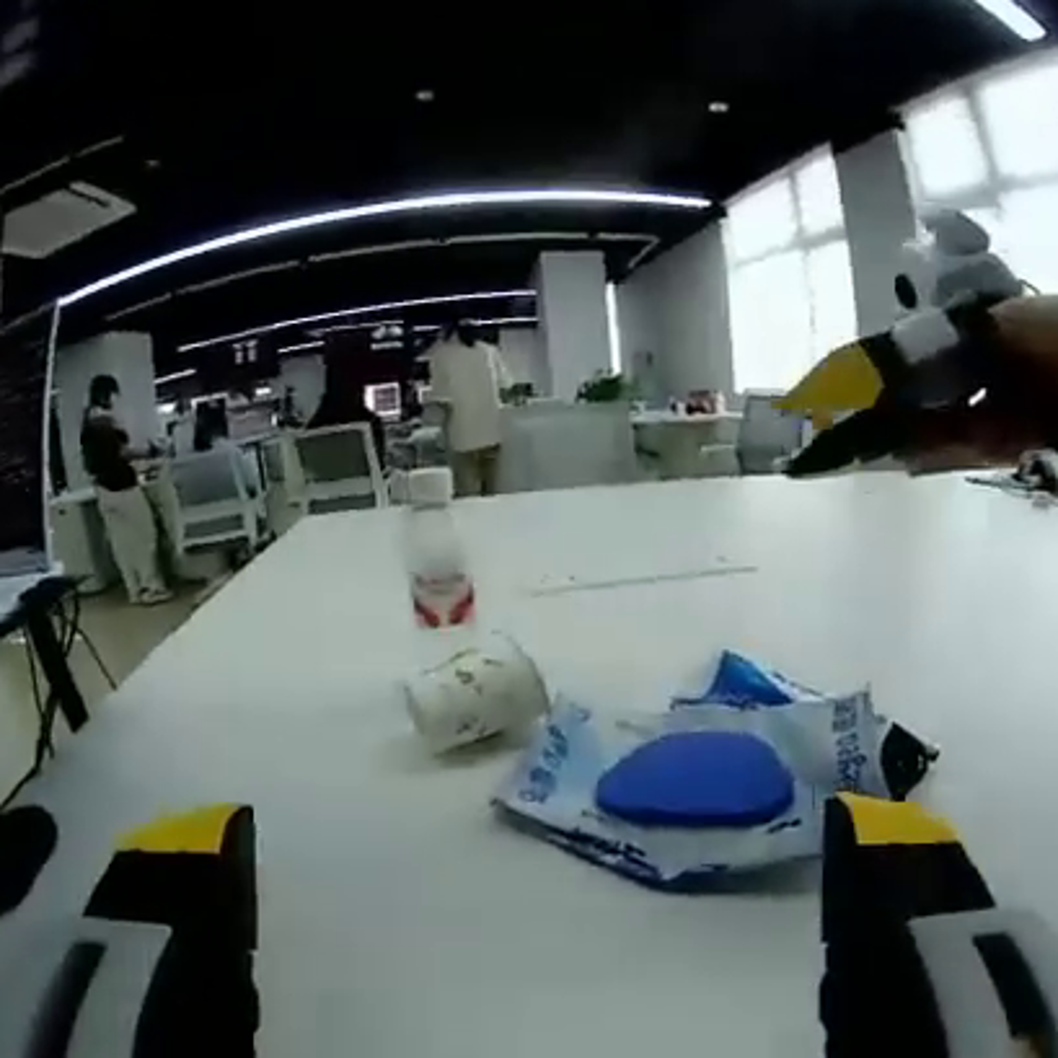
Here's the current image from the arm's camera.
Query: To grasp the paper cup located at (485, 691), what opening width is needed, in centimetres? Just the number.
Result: 5.6
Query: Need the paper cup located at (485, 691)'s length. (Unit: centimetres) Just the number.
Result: 8.6
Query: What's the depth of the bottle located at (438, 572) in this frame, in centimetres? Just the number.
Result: 38.5
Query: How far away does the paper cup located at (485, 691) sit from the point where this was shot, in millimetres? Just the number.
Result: 341
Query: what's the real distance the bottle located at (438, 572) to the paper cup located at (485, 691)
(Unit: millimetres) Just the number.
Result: 95
